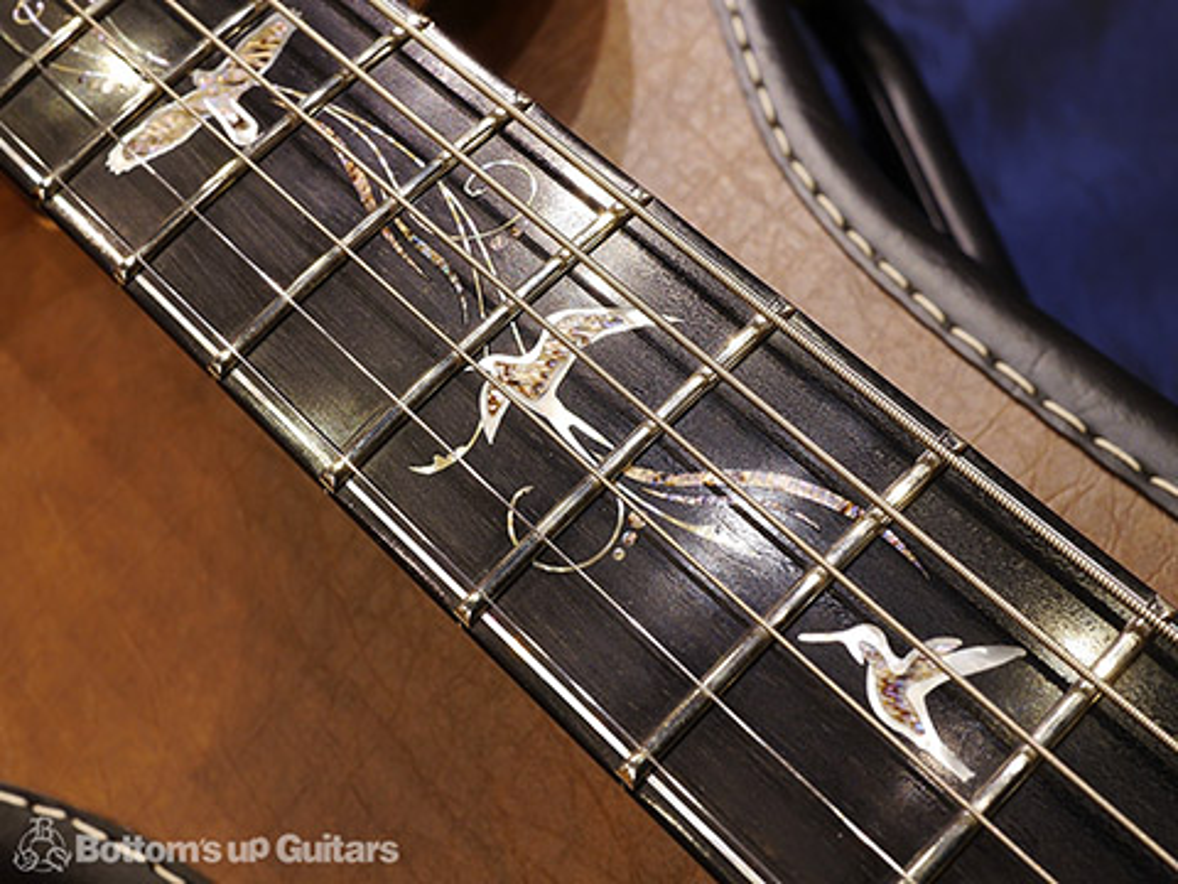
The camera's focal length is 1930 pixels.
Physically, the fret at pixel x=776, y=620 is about 4.7 cm in length.
